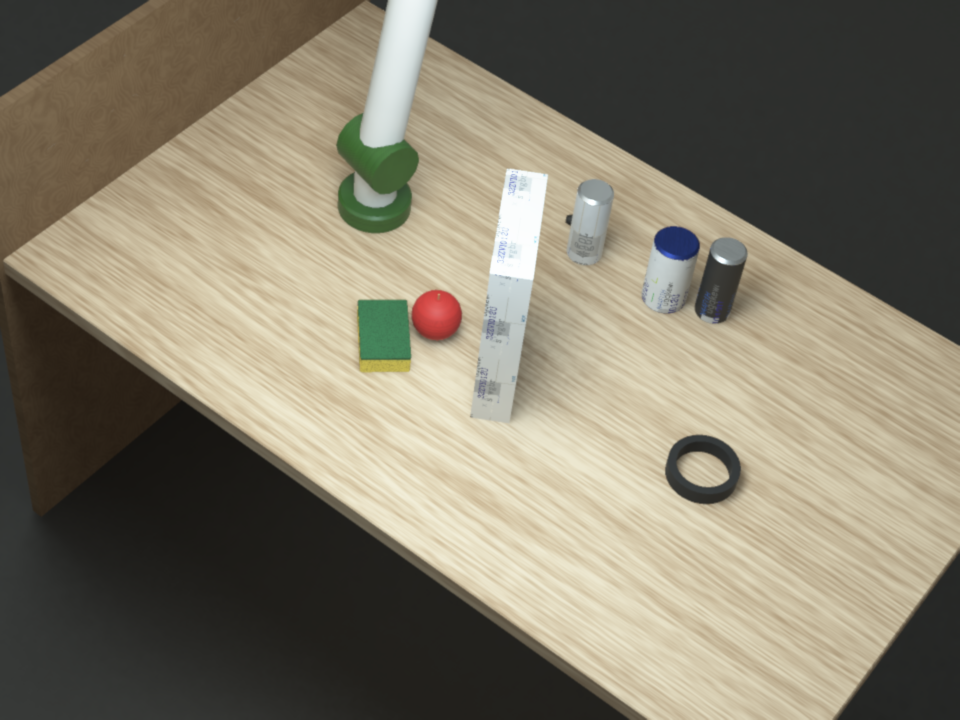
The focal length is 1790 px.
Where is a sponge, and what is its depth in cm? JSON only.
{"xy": [383, 335], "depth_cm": 248.5}
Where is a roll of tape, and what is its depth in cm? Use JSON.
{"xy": [709, 448], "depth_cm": 243.6}
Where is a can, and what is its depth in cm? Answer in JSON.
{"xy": [720, 280], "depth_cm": 252.3}
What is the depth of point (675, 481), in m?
2.385
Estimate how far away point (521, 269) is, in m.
2.232
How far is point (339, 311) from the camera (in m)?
2.550
